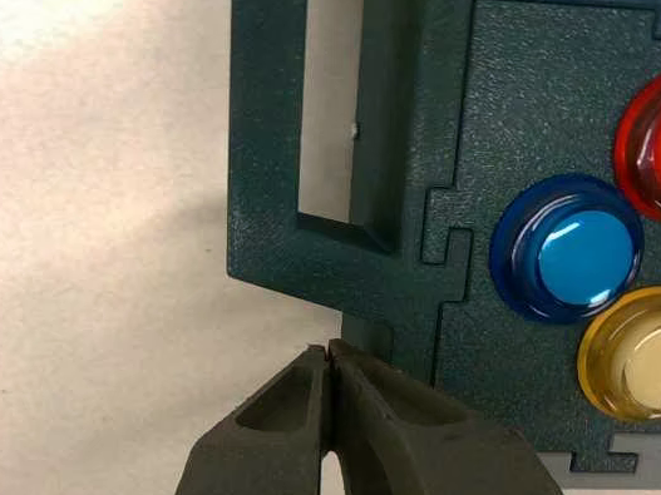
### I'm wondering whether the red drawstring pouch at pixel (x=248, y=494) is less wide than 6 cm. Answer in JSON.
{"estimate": null}

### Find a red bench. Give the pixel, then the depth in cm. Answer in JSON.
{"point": null, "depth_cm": null}

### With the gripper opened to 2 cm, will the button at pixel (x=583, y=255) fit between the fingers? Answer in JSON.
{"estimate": false}

